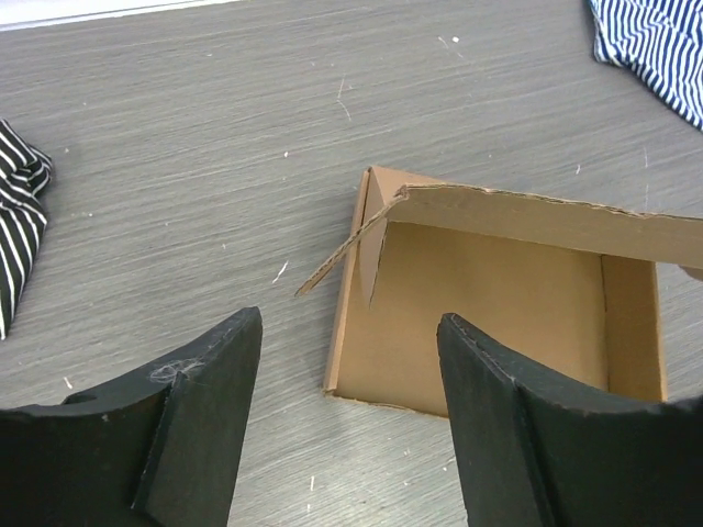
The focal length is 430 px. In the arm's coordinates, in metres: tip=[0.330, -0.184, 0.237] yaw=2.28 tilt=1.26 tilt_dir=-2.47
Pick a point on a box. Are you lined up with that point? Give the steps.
Box: at (495, 317)
Going straight down, the gripper lands at: (311, 383)
Offset right in the image ~ 0.166 m
Offset up in the image ~ 0.062 m
Image right, in the arm's axes = (cos(yaw), sin(yaw)) = (cos(2.28), sin(2.28)) = (-0.651, 0.759)
Image up, in the arm's axes = (-sin(yaw), cos(yaw)) = (-0.759, -0.651)
Move = offset right * image right + offset up * image up = 0.166 * (-0.651, 0.759) + 0.062 * (-0.759, -0.651) = (-0.155, 0.086) m
New position = tip + move = (0.330, -0.184) + (-0.155, 0.086) = (0.175, -0.098) m
Length of the move = sqrt((-0.155)**2 + 0.086**2) = 0.177 m
Lined up (within 0.02 m)? 0.177 >= 0.02, so no
